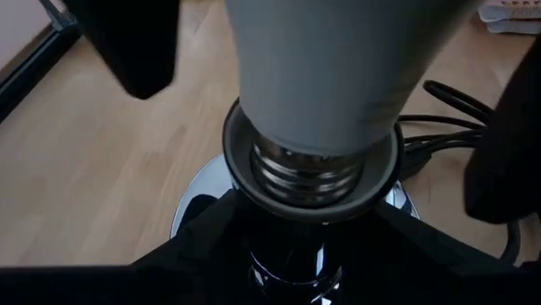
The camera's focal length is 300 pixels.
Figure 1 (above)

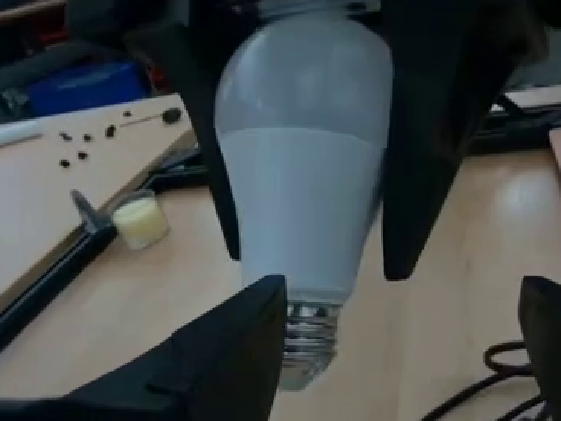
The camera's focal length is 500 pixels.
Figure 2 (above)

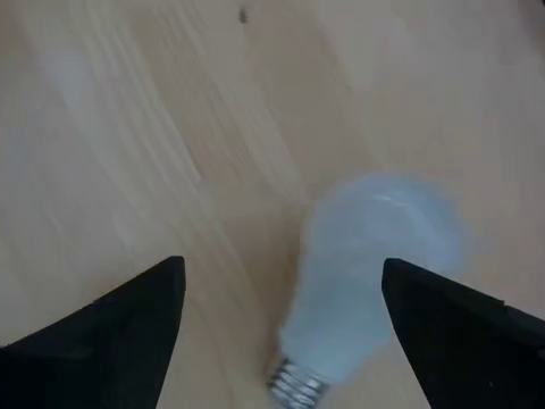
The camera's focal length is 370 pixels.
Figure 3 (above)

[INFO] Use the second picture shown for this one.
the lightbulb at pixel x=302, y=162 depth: 131 mm.
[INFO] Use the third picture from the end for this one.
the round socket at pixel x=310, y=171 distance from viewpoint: 71 mm.
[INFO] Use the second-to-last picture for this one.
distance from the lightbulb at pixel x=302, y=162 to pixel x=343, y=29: 39 mm.
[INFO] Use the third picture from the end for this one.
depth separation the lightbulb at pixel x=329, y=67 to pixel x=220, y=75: 279 mm.
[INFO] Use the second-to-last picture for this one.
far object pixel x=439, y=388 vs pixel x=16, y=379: Pixel x=16, y=379.
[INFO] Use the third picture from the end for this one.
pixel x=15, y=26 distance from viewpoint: 466 mm.
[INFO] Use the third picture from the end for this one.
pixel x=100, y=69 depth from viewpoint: 371 mm.
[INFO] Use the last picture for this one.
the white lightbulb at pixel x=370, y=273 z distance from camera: 149 mm.
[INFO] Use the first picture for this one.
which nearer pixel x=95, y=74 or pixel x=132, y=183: Pixel x=132, y=183.
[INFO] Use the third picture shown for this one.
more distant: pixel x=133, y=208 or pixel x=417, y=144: Pixel x=417, y=144.
